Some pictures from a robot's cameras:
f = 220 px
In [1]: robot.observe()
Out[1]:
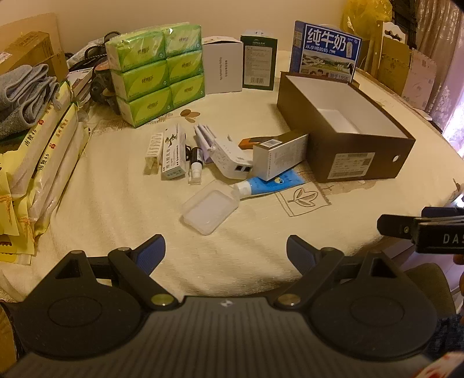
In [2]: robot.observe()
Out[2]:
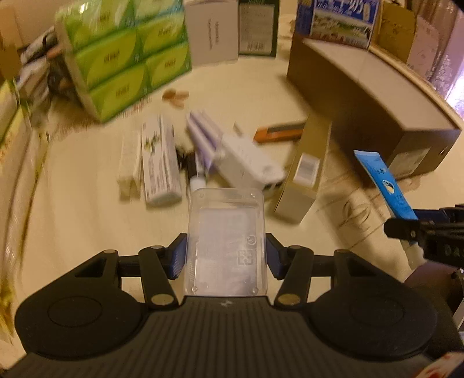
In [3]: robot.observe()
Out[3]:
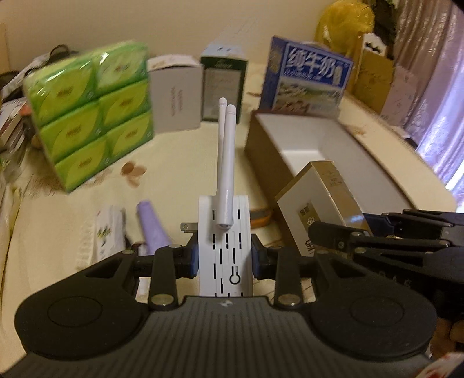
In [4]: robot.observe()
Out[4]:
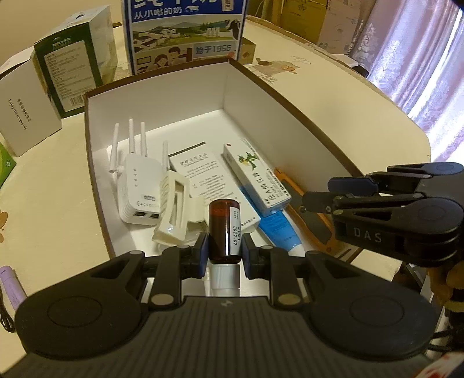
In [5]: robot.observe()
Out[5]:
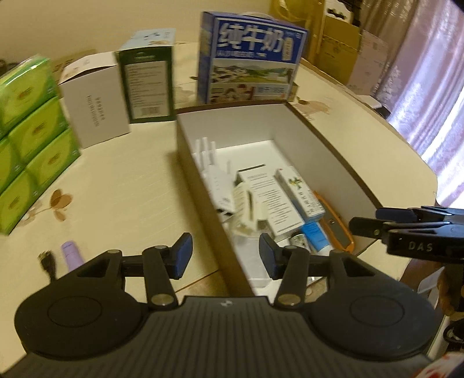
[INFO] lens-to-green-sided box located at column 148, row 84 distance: 17.3 inches
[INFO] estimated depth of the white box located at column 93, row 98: 14.5 inches
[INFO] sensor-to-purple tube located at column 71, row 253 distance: 10.4 inches
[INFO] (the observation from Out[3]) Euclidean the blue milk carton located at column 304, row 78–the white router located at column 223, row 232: 20.3 inches
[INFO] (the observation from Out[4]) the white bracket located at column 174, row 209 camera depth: 9.1 inches
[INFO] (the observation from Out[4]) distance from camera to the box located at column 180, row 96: 13.4 inches
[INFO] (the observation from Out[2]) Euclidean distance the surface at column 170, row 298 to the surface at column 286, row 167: 10.5 inches
